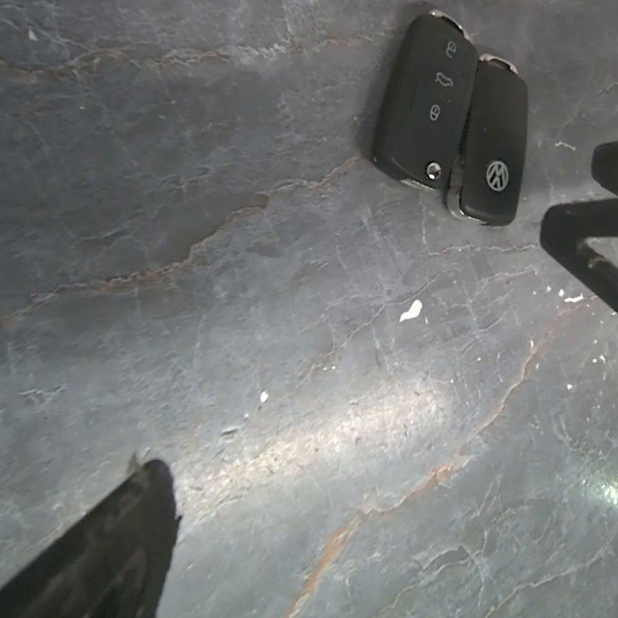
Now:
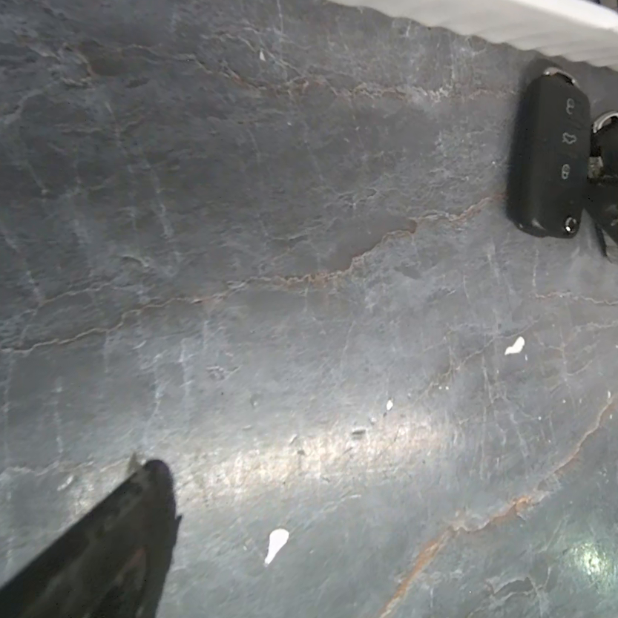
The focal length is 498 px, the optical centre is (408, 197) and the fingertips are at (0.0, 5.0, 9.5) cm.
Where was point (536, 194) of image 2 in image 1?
[411, 146]
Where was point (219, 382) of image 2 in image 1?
[39, 406]
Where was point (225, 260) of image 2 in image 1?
[22, 271]
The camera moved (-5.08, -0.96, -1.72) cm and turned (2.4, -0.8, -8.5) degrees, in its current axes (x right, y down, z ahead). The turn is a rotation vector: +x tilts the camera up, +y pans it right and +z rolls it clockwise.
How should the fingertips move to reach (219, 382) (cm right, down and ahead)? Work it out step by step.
Match in image 1: (39, 406)
Lens distortion: small
With the camera's turn undone = (39, 406) rotated by (-2.4, 0.8, 8.5) degrees = (15, 371)
Disparity in x = 15 − 219 = -204 px
Pixels from centre = 15 − 408 = -393 px
Depth = (focal length × move right − pixels from centre × move ahead) ÷ disparity = (498 × (-5.08) − (-393) × (-1.72)) ÷ (-204) = (-2529.84 − 675.96) ÷ (-204) = -3205.8 ÷ (-204) = 15.7 cm
Right of the camera ≈ -6.0 cm
Down from the camera ≈ 5.4 cm
Offset = (right, down, depth) − fingertips = (-6.0, 5.4, 15.7) − (0.0, 5.0, 9.5) = (-6.0, 0.4, 6.2) cm
Between the fingers? no
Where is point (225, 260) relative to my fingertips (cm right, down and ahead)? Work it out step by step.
Match in image 1: (22, 271)
Lens distortion: small
With the camera's turn undone = (22, 271) rotated by (-2.4, 0.8, 8.5) degrees = (23, 234)
Disparity in x = 23 − 225 = -202 px
Pixels from centre = 23 − 408 = -385 px
Depth = (focal length × move right − pixels from centre × move ahead) ÷ disparity = (498 × (-5.08) − (-385) × (-1.72)) ÷ (-202) = (-2529.84 − 662.2) ÷ (-202) = -3192.04 ÷ (-202) = 15.8 cm
Right of the camera ≈ -5.8 cm
Down from the camera ≈ 1.8 cm
Offset = (right, down, depth) − fingertips = (-5.8, 1.8, 15.8) − (0.0, 5.0, 9.5) = (-5.8, -3.2, 6.3) cm
Between the fingers? no
